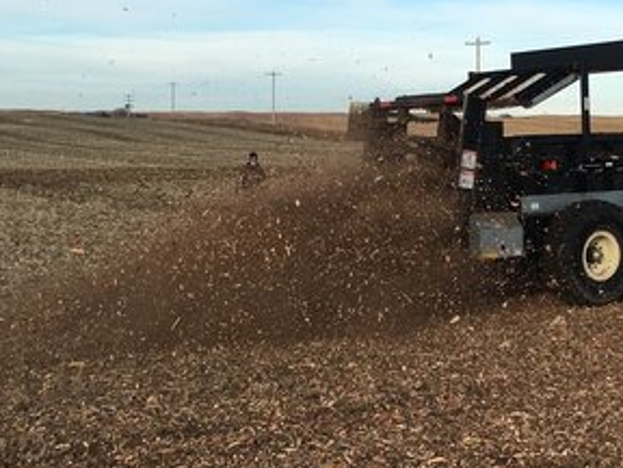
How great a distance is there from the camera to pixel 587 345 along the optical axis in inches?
345

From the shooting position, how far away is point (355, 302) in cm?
1007

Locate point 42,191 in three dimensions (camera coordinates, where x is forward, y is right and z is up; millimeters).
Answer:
(26868, -5835, 933)

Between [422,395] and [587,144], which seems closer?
[422,395]

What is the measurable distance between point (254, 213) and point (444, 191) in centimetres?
168

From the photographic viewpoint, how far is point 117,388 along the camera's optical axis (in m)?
7.89

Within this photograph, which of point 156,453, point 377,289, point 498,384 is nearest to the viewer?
point 156,453

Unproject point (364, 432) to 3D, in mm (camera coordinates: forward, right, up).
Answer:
(6518, 297, -1094)

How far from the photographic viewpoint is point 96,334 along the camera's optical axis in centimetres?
965

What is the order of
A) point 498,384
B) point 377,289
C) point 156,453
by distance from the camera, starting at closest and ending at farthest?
point 156,453, point 498,384, point 377,289

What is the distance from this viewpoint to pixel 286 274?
1013 cm

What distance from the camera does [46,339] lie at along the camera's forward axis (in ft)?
31.7

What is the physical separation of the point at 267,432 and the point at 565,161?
15.9 ft

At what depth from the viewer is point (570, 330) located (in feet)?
30.8

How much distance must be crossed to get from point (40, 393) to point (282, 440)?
2114mm

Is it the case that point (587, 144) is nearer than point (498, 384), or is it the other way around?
point (498, 384)

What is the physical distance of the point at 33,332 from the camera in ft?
32.4

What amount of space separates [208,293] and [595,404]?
408 centimetres

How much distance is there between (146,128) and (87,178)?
35.6 metres

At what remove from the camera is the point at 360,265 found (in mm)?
10213

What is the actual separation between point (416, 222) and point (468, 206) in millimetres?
479

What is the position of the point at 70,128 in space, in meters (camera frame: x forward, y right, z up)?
(64.36, -12.57, 5.56)

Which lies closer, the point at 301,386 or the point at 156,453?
the point at 156,453
